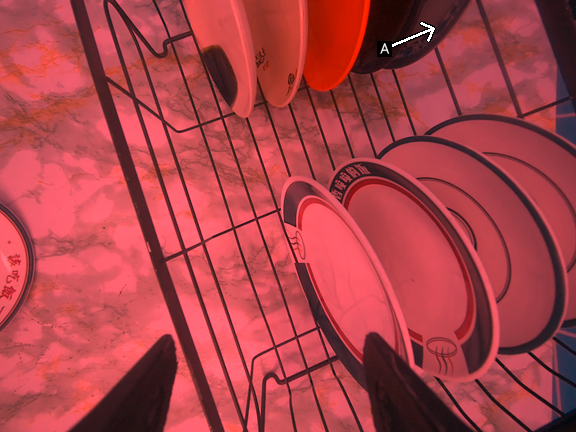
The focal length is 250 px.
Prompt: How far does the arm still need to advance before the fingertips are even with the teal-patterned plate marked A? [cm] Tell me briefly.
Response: 20.7 centimeters along the approach axis.

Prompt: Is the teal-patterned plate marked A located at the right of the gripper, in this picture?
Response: yep

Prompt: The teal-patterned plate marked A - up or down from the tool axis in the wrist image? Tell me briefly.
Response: Move up in the image.

